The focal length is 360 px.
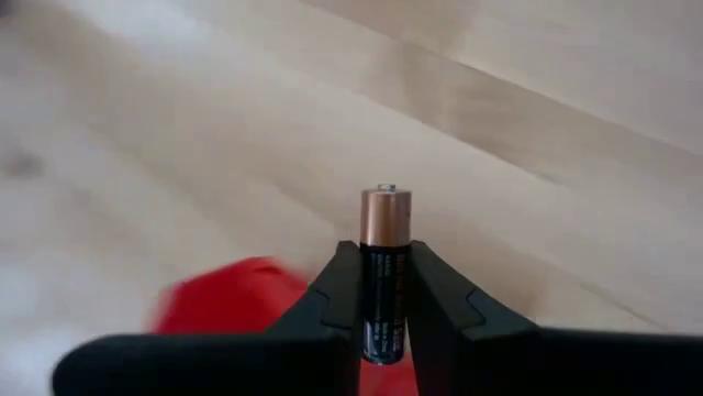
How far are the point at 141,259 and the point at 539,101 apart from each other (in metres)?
0.335

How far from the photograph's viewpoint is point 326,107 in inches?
10.69

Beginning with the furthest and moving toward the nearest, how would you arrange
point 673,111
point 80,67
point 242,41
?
point 80,67 > point 242,41 > point 673,111

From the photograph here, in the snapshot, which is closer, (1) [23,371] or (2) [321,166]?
(2) [321,166]

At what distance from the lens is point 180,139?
310 millimetres

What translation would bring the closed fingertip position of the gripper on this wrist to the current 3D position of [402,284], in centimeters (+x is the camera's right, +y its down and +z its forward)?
(0.4, 0.5, -1.3)

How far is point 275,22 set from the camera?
0.292 meters

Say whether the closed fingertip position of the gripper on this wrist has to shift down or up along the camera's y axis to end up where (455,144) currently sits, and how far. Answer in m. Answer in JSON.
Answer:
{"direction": "up", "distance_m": 0.054}

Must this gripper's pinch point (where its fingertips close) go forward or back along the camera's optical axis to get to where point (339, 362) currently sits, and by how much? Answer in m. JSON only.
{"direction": "back", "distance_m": 0.073}

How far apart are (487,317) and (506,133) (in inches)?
7.76

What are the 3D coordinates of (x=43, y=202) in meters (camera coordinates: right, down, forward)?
(-0.305, 0.005, 0.353)

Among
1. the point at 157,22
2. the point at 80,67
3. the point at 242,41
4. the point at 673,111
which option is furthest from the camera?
the point at 80,67

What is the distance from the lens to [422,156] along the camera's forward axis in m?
0.247

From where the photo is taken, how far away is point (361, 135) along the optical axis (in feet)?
0.857

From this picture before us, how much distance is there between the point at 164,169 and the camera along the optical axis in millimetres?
312

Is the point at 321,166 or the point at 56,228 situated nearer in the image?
the point at 321,166

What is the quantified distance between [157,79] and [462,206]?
0.288 m

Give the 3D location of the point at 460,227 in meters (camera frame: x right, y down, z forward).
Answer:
(0.073, 0.019, 0.235)

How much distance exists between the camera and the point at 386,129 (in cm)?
25.6

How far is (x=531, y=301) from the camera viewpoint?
8.62 inches

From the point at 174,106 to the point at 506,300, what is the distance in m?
0.307

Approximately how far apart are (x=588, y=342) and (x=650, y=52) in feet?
0.841

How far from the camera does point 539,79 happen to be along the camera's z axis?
22.9 cm

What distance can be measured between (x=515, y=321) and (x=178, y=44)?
1.163 feet

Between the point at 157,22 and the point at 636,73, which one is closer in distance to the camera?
the point at 636,73

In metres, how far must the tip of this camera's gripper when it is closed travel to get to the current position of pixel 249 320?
0.145

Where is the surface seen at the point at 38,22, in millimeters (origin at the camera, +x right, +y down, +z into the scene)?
(-332, -187, 380)
